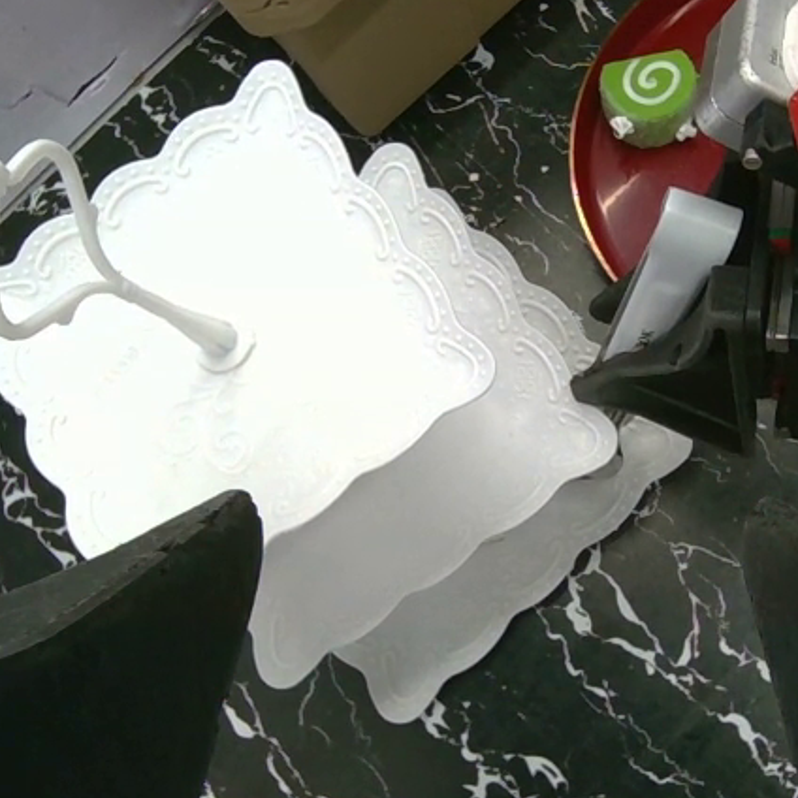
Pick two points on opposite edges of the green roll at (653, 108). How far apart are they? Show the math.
Real size ≈ 5.5 cm
Edges: (643, 58), (661, 146)
Apparent size = √((661 − 643)² + (146 − 58)²) = 90 px
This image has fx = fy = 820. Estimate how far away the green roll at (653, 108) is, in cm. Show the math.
Distance from the camera = focal length × real size / apparent size = 820 × 5.5 / 90 = 50.1 cm
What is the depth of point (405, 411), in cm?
25.4
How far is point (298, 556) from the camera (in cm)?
38.0
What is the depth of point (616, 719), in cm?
47.0
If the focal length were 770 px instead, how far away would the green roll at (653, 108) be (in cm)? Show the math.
Distance from the camera = focal length × real size / apparent size = 770 × 5.5 / 90 = 47.1 cm
